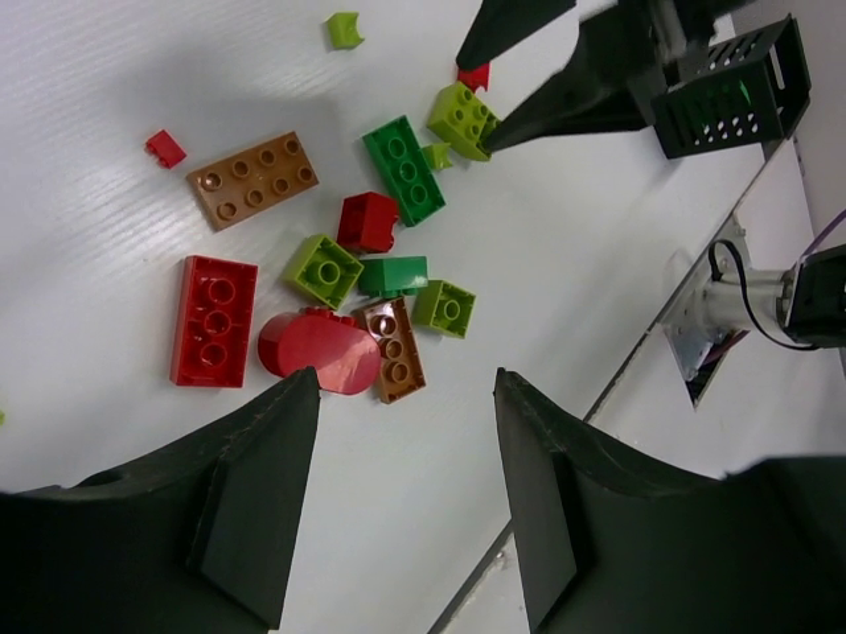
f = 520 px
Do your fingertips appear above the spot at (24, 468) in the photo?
Yep.
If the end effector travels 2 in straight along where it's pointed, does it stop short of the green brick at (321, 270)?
Yep.
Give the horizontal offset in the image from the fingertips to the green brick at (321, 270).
Left by 5 cm.
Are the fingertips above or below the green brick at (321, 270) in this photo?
Below.
